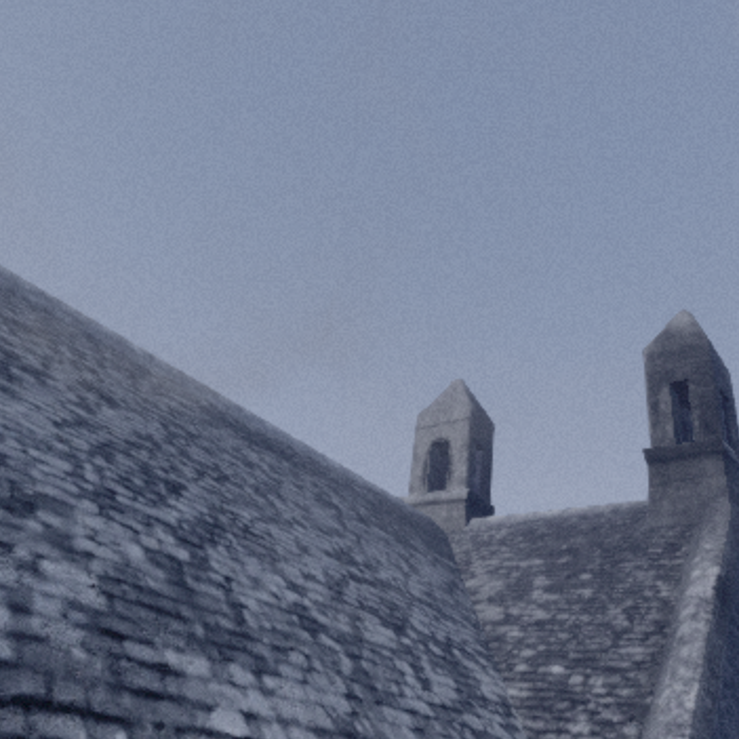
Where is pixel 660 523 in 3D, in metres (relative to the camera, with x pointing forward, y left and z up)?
(11.90, -5.08, -2.72)

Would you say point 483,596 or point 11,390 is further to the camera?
point 483,596

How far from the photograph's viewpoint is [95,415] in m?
7.05

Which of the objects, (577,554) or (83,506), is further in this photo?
(577,554)

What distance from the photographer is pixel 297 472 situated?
11.0 meters

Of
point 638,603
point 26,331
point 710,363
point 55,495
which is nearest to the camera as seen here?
point 55,495

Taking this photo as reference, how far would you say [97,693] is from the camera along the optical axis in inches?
143

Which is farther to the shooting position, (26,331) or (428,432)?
(428,432)

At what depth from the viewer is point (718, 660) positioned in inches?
313

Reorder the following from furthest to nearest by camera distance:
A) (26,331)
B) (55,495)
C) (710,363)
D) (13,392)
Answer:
(710,363) → (26,331) → (13,392) → (55,495)

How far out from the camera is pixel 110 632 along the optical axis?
13.6ft

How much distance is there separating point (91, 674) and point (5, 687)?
55cm

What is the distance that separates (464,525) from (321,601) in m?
8.80

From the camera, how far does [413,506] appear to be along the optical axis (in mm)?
16367

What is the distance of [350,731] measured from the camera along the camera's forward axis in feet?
16.9

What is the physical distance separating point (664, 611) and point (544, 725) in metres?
2.59

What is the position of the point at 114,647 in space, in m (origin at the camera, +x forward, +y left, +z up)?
(4.06, 1.55, -1.70)

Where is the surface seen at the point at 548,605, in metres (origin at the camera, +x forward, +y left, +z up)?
(10.46, -2.76, -3.67)

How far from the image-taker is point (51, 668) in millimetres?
3560

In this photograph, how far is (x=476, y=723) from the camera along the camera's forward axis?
23.2 ft

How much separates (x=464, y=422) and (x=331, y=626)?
10628mm

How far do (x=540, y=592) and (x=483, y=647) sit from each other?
179 centimetres

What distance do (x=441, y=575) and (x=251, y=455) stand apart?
4.02m
